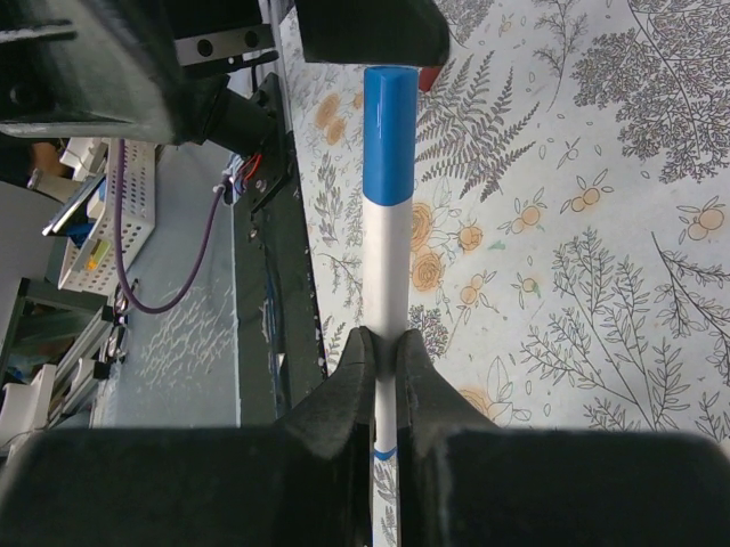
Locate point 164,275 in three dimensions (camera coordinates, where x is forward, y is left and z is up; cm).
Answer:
(73.5, 29.2, -0.3)

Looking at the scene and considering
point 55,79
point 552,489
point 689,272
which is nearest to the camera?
point 552,489

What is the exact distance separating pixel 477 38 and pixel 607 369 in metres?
0.268

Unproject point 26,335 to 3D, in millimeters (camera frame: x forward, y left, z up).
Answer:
(2330, 1554, -287)

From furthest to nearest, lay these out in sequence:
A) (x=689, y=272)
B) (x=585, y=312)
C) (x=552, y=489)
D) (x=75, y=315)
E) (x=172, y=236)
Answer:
(x=75, y=315), (x=172, y=236), (x=585, y=312), (x=689, y=272), (x=552, y=489)

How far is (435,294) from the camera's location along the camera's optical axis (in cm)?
32.7

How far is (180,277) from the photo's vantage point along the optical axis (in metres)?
0.683

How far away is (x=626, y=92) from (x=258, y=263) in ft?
1.220

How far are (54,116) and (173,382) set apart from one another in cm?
51.0

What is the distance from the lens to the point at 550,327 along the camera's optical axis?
0.259 m

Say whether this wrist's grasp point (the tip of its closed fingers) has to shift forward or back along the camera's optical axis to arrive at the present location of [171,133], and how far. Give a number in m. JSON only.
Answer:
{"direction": "back", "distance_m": 0.038}

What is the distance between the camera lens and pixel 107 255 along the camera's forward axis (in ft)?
2.799

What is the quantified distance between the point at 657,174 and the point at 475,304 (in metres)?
0.121

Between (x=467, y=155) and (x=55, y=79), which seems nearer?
(x=55, y=79)

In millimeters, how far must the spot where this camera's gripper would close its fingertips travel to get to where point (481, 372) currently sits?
152

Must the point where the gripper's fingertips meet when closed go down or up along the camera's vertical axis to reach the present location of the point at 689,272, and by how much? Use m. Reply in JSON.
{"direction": "up", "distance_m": 0.020}

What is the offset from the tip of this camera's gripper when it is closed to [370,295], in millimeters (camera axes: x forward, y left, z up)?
(-14, 5, 14)

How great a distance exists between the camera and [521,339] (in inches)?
10.61

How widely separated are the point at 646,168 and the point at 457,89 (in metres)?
0.170

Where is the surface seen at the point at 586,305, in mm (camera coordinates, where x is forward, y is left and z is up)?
(247, -114, -17)

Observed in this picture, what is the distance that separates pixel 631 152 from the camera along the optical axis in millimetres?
252

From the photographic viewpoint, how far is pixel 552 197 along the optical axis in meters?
0.280

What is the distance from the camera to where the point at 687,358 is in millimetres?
206

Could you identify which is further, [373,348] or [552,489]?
[373,348]

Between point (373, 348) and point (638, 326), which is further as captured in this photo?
point (638, 326)

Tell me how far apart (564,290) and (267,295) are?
0.304 metres

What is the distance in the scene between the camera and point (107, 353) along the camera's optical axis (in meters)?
0.793
